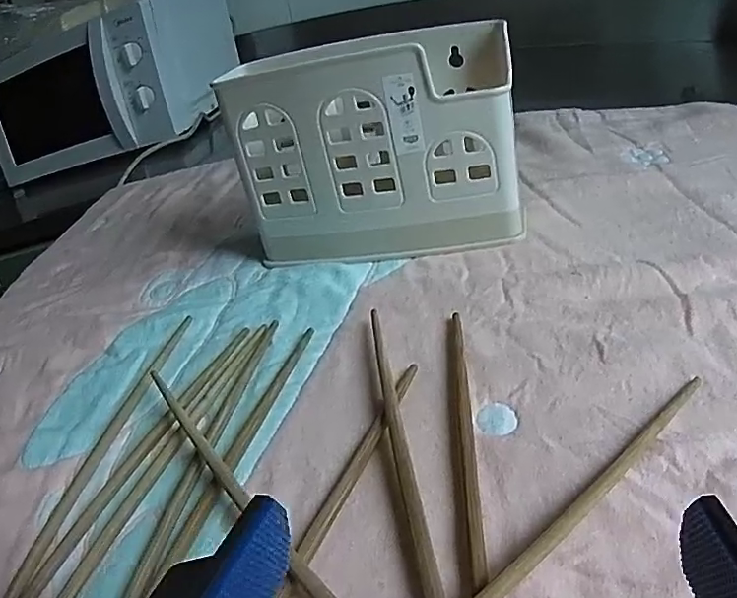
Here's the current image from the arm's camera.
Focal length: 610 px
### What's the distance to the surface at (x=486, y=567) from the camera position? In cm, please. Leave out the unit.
20.7

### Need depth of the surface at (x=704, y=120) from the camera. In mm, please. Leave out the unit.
538

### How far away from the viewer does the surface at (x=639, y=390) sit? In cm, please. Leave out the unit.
26.4

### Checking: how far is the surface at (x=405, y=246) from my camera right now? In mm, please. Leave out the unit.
416

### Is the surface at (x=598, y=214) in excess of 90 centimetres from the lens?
no

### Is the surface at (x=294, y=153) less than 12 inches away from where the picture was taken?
no

